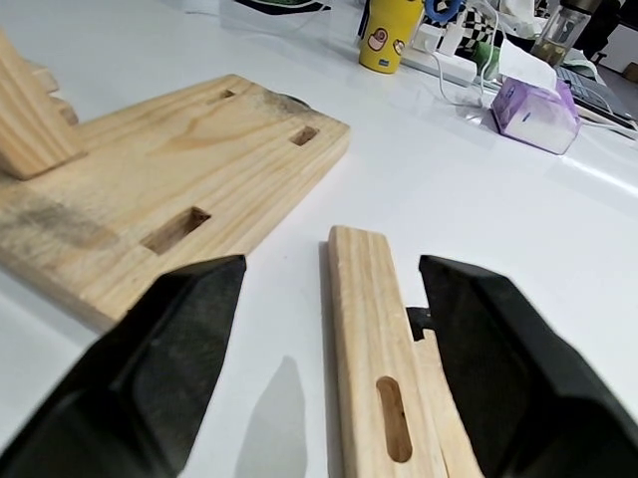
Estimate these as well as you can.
Question: How far back from the lens is point <343, 357>?
Answer: Somewhere near 5.4 in.

Question: Report the depth value at point <67, 187>.
Answer: It's about 6.0 in away.

Question: Would you say point <337, 427> lies more than 8 in from where the camera is? Write 1 for yes and 0 for no.
Answer: 0

Question: Roughly how far is point <260, 182> from point <67, 187> in the actual scene?
Answer: Approximately 3.9 in.

Question: please estimate depth for point <450, 107>
Answer: About 18.3 in from the camera.

